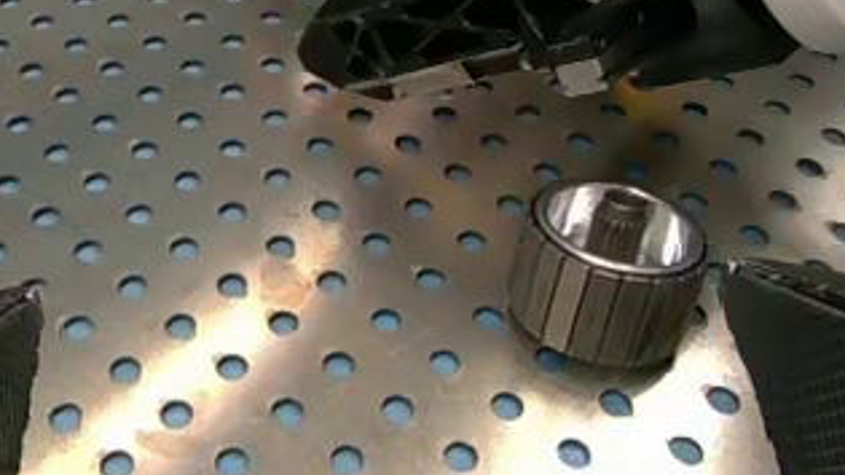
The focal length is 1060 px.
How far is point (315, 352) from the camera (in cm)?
21.4
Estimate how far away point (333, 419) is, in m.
0.20
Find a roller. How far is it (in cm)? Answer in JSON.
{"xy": [610, 269], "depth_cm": 20.3}
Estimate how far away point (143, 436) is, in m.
0.20
